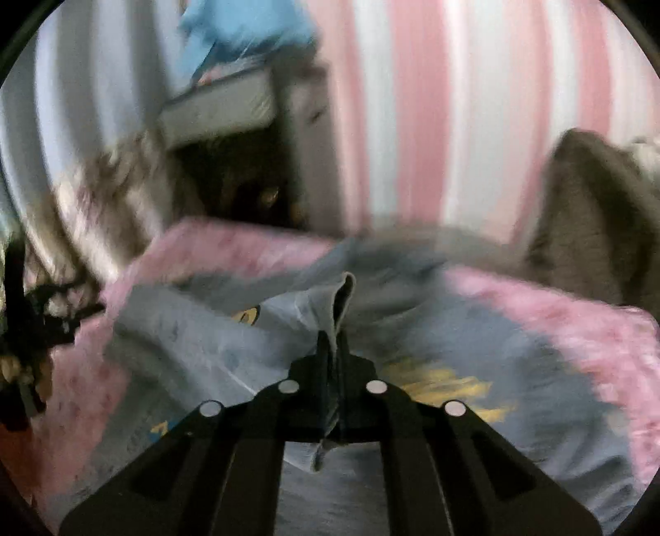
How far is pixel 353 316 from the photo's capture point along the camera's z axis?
24.9cm

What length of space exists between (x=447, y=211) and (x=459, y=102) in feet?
1.12

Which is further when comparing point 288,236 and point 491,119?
point 491,119

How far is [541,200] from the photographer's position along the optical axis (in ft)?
1.79

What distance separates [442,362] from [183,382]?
24.3 centimetres

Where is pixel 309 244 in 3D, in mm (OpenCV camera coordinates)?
(-31, -41, 395)

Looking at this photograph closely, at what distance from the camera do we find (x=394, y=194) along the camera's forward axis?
76.1 cm

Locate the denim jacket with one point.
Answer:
(330, 305)

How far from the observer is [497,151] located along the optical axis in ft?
1.74

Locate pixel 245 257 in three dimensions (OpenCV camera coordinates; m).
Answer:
(-0.134, -0.021, 0.389)

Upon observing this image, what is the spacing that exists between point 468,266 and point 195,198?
2.591 ft

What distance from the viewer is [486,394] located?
17.7cm

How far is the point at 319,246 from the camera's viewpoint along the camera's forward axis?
0.39 metres

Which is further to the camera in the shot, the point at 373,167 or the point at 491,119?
the point at 373,167

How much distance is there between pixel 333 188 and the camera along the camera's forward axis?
77.2 cm

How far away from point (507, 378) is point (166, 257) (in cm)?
55.6

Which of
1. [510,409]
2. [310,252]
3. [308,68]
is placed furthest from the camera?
[308,68]

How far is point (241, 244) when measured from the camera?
16.51 inches
